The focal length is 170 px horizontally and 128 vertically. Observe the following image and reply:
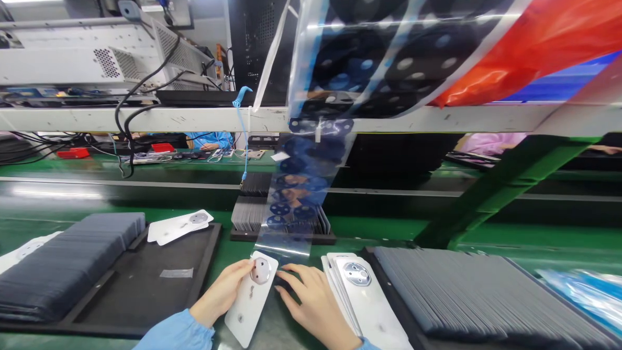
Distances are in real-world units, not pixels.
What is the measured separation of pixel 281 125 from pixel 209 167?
952 mm

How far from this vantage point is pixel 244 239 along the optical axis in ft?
1.493

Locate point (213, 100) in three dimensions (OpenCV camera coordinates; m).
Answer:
(-0.171, -0.181, 0.268)

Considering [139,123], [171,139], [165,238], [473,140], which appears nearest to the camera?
[139,123]

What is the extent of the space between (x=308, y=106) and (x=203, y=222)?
499mm

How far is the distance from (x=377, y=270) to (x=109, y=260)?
2.103 feet

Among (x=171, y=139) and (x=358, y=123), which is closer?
(x=358, y=123)

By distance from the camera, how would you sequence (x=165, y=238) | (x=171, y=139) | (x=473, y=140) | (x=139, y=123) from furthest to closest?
(x=473, y=140), (x=171, y=139), (x=165, y=238), (x=139, y=123)

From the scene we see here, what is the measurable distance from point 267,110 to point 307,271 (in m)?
0.385

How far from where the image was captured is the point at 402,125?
349mm

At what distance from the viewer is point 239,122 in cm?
27.3

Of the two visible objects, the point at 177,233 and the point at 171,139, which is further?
the point at 171,139

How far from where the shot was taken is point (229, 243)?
1.452 ft

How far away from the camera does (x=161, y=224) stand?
40.1 centimetres

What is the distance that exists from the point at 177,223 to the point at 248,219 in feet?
0.757

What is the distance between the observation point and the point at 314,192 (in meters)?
0.396

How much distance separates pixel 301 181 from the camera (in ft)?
1.204

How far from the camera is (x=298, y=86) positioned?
0.532ft

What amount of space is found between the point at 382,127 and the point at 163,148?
4.483 feet

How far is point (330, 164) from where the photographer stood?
0.352 metres

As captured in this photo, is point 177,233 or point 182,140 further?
point 182,140

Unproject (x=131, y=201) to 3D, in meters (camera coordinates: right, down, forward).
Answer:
(-1.563, 0.322, 1.076)

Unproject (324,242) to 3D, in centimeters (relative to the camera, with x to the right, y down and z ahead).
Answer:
(3.4, 25.8, 51.5)
